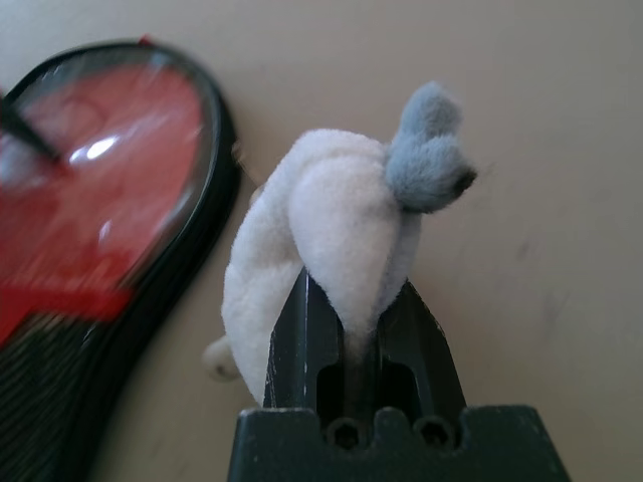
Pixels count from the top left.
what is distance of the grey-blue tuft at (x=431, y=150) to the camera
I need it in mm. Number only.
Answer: 88
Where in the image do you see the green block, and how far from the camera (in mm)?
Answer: Not in view
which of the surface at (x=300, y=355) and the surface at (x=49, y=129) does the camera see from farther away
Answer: surface at (x=49, y=129)
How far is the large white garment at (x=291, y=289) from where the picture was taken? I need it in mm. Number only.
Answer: No large white garment in this image
